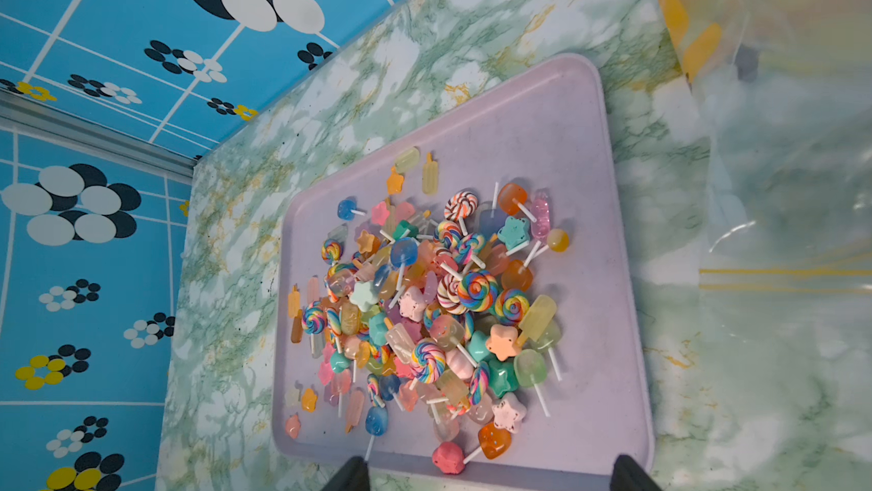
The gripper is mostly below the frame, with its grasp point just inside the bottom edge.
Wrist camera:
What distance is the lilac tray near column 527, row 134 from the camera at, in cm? 25.8
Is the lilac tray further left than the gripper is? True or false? false
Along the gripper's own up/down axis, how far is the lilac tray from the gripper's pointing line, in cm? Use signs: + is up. 6.4
